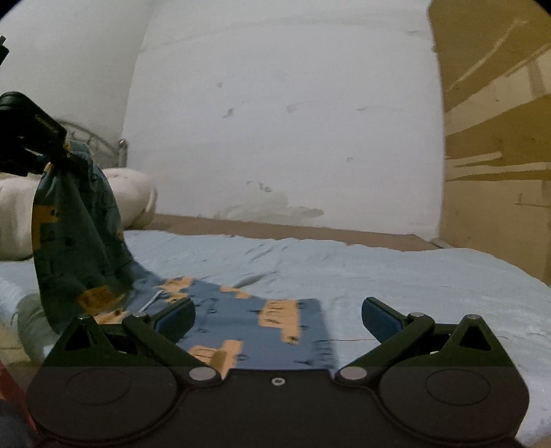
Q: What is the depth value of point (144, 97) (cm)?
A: It's about 161.5 cm away.
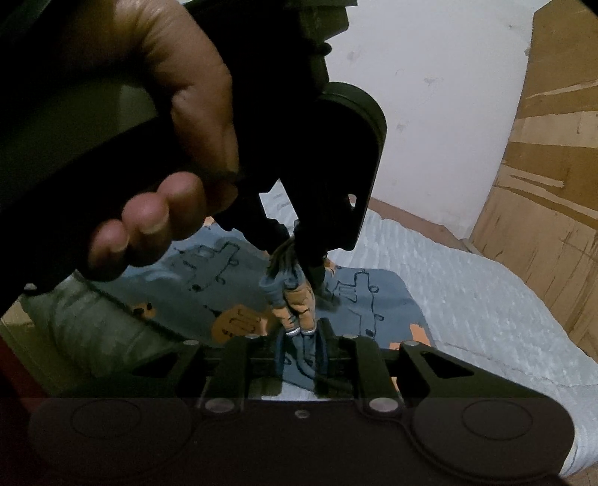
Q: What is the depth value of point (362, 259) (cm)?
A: It's about 39.5 cm away.
